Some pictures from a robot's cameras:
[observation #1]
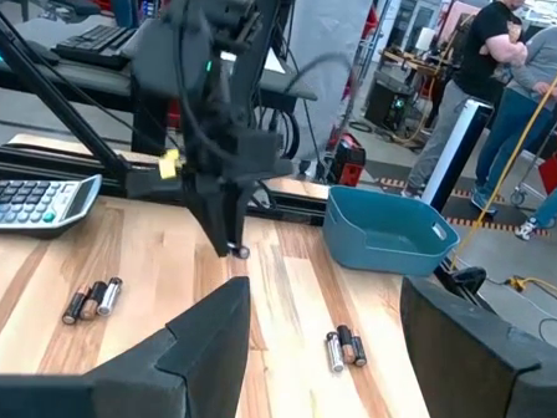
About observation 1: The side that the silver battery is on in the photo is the left.
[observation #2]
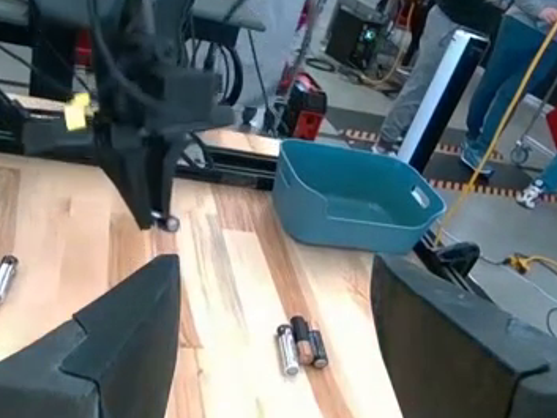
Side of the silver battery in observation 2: left.
